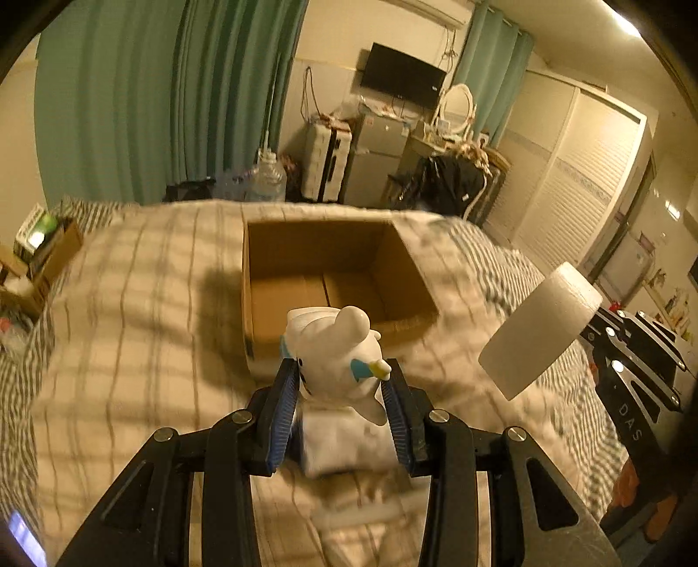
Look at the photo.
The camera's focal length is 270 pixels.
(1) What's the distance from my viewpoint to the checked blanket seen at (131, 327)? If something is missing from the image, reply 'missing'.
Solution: 9.7 inches
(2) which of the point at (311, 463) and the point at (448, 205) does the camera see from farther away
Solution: The point at (448, 205)
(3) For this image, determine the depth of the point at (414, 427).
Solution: 3.0 inches
